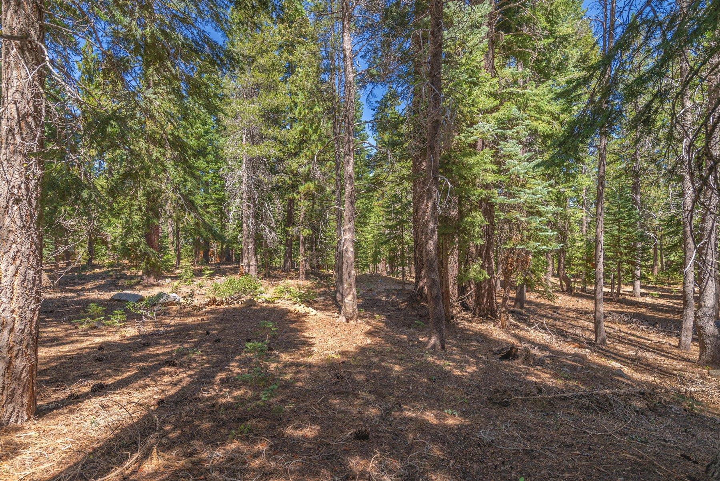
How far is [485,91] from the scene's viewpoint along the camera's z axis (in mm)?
9617

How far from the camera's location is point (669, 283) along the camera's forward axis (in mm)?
31016

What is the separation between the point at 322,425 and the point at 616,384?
6837 millimetres

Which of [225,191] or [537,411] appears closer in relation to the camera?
[537,411]

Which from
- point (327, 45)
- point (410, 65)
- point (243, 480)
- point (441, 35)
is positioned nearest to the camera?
point (243, 480)

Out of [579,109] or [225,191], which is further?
[225,191]

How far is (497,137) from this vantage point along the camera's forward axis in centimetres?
987

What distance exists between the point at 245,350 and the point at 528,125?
11716mm

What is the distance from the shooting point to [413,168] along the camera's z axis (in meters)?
11.5

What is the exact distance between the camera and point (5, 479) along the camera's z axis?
8.42 feet

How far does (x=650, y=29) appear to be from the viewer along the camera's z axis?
3.66 metres

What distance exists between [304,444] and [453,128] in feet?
28.4

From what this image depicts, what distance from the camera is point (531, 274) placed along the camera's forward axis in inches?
411

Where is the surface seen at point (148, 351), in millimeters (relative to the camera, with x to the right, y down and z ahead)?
(-4445, 2334, 6277)

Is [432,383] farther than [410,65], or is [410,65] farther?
[410,65]

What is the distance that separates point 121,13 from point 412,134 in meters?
6.33

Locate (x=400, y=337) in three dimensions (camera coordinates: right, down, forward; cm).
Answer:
(121, 291, 891)

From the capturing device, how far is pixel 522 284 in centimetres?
1206

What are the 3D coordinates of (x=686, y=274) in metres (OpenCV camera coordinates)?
(11.43, 1.20, 10.45)

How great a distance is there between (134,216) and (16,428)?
25.0 feet

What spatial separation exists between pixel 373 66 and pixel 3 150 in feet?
29.0

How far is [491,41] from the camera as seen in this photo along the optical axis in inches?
427

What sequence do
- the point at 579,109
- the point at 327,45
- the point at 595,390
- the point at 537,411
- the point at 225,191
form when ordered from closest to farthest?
the point at 537,411
the point at 595,390
the point at 579,109
the point at 327,45
the point at 225,191
